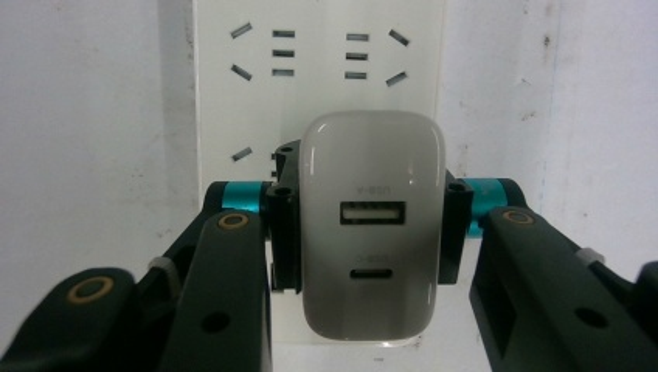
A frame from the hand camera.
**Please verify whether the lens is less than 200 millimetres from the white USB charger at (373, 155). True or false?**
True.

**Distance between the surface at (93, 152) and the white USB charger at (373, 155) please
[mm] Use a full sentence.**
A string stretched from the surface at (93, 152) to the white USB charger at (373, 155) would measure 132 millimetres.

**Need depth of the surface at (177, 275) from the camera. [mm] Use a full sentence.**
The surface at (177, 275) has a depth from the camera of 73 millimetres.

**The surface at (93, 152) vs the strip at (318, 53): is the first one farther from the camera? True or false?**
True.

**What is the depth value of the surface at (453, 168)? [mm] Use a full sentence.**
Seen from the camera, the surface at (453, 168) lies at a depth of 153 millimetres.

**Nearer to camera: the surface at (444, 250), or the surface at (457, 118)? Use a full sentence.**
The nearer to the camera, of the surface at (444, 250) and the surface at (457, 118), is the surface at (444, 250).

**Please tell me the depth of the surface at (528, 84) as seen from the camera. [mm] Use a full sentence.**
From the lens, the surface at (528, 84) is about 146 millimetres away.

